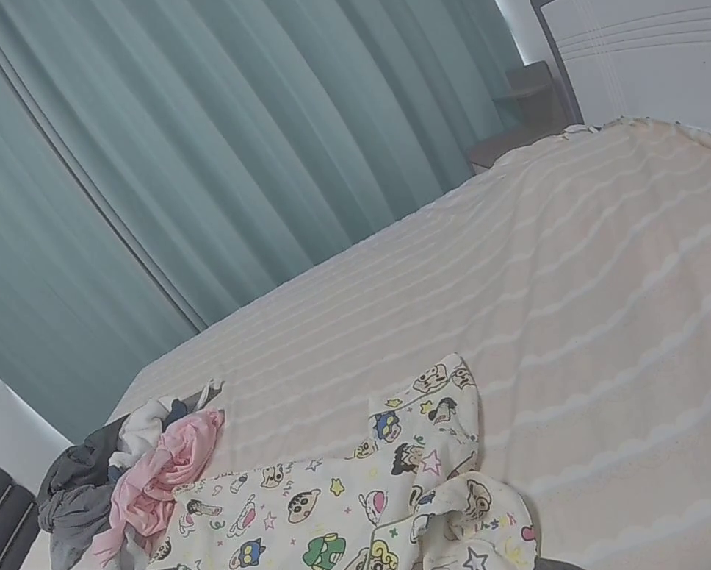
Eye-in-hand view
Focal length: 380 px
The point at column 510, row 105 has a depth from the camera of 1.5 m.
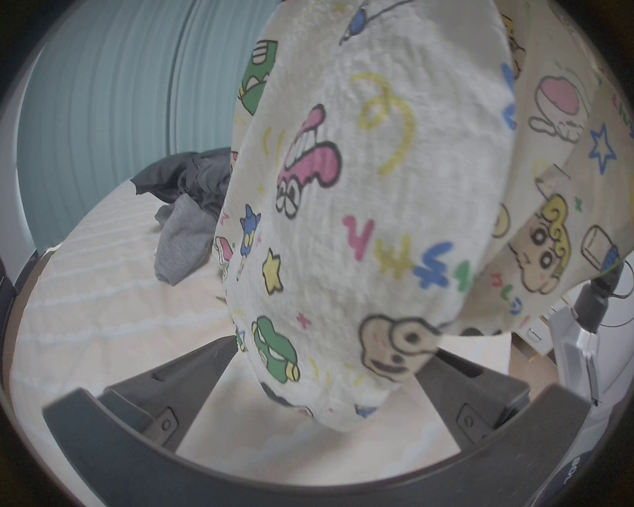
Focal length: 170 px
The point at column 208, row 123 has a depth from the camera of 0.9 m.
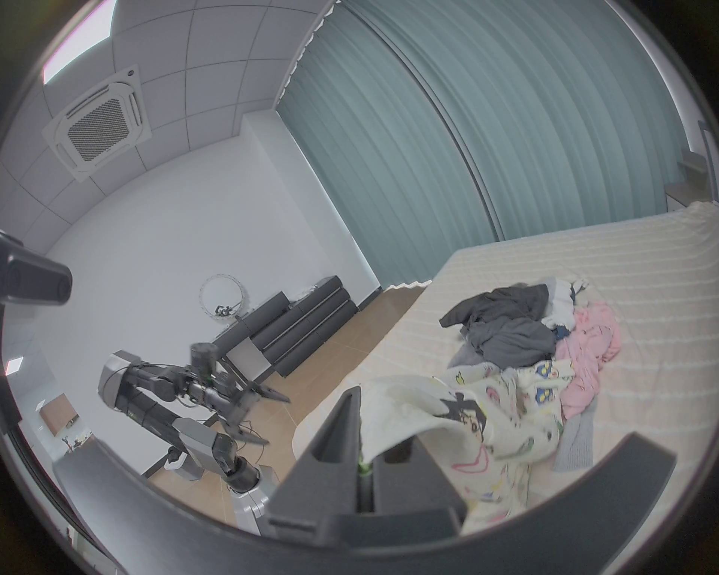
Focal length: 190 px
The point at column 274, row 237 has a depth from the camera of 2.2 m.
